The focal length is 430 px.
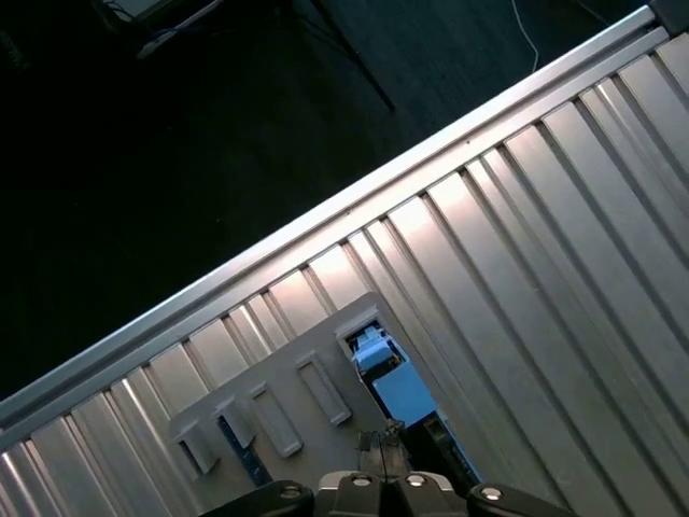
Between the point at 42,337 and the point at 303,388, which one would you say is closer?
the point at 303,388

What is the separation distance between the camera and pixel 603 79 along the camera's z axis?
1.210 ft

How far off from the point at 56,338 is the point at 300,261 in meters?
1.139

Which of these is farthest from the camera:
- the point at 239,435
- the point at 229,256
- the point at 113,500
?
the point at 229,256

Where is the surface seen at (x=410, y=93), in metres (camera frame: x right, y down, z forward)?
(0.185, -0.476, 1.187)

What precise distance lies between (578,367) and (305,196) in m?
0.914

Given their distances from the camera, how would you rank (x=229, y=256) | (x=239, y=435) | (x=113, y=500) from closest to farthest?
(x=239, y=435) → (x=113, y=500) → (x=229, y=256)

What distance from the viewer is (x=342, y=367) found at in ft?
1.137

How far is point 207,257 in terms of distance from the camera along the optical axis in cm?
117.1

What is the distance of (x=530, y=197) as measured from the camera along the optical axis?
0.364 meters

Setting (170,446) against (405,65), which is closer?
(170,446)

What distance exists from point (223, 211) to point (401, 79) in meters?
0.620

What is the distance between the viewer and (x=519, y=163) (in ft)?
1.198

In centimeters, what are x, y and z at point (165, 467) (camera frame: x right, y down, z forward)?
(-15.0, 17.1, 35.3)

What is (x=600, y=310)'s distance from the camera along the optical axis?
0.355m

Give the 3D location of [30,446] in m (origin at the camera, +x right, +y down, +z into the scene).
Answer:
(-0.267, 0.155, 0.358)

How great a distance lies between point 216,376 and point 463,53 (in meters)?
1.170

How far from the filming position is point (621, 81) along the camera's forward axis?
368 mm

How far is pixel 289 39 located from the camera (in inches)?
47.74

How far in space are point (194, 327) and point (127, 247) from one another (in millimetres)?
959

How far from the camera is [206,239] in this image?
1175mm

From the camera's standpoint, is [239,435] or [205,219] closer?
[239,435]

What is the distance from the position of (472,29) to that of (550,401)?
1.168m
